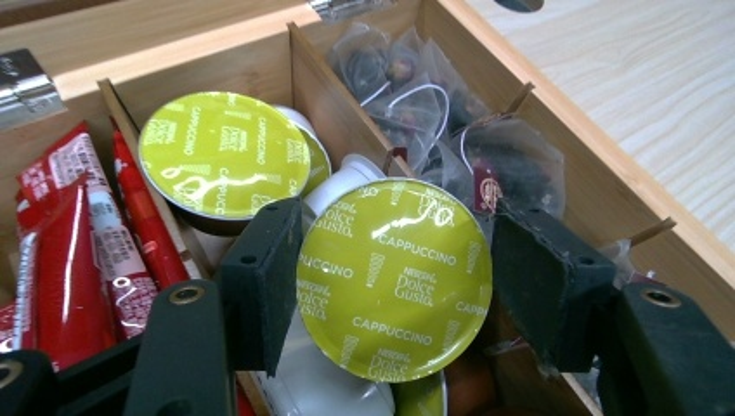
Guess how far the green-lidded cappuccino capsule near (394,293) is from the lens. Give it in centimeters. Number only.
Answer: 8.5
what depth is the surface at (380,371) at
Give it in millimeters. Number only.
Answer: 84
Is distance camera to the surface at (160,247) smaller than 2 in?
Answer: No.
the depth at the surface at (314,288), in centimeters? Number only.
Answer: 8.4
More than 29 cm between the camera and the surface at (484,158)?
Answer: No.
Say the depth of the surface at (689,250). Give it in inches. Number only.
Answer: 4.9
